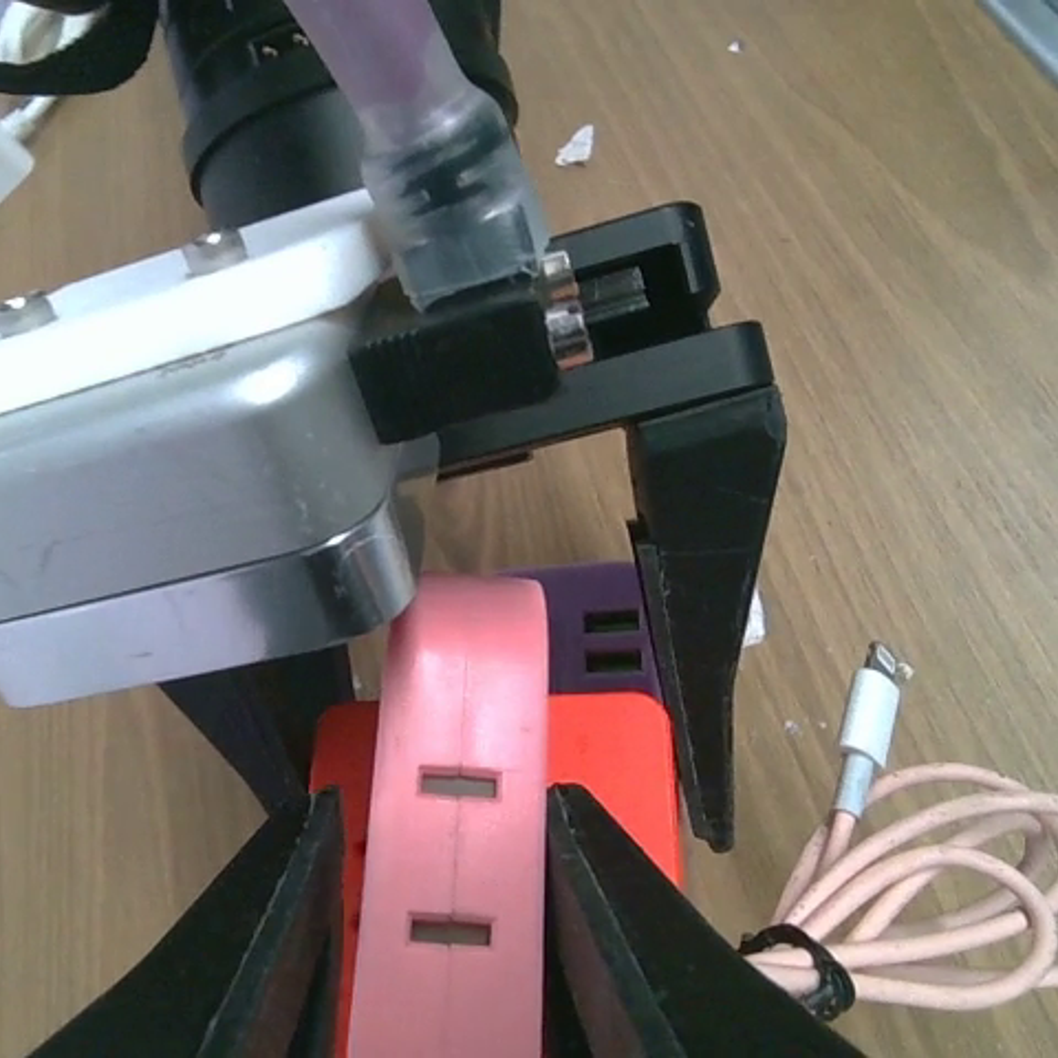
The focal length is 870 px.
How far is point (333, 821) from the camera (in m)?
0.088
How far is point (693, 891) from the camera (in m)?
0.200
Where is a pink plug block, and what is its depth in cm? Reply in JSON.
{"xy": [448, 979], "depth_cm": 8.0}
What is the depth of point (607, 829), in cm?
7.8
